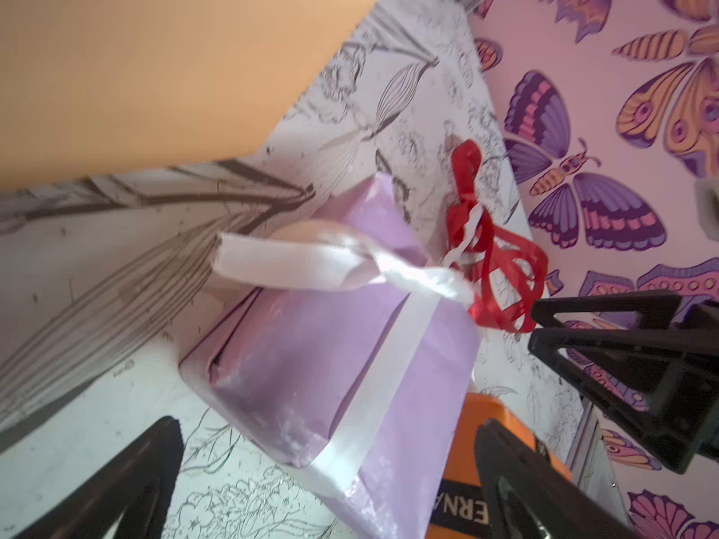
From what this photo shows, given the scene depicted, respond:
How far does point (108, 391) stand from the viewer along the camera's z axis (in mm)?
134

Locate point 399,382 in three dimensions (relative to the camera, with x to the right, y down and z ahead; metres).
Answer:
(0.019, 0.053, 0.154)

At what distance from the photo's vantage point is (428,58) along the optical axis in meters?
0.416

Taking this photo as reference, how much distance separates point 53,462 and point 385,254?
16.6 cm

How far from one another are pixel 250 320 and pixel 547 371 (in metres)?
0.512

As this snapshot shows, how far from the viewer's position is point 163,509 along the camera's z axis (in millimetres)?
76

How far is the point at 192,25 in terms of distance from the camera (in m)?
0.087

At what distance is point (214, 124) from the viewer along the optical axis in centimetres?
14.2

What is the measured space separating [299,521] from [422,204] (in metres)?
0.286

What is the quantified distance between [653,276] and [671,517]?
0.385m

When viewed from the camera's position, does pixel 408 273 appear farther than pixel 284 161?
No

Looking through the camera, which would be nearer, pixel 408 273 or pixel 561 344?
pixel 408 273

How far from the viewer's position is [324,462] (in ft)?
0.388

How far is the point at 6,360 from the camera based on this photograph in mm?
112

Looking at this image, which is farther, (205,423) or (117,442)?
(205,423)

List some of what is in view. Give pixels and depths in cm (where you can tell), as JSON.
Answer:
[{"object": "large peach-tan paper-wrapped box", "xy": [77, 93], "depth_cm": 8.8}, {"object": "red ribbon", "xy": [492, 261]}]

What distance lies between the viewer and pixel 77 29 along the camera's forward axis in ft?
0.233

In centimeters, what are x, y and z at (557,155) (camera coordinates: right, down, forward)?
(33.3, -18.2, 54.6)
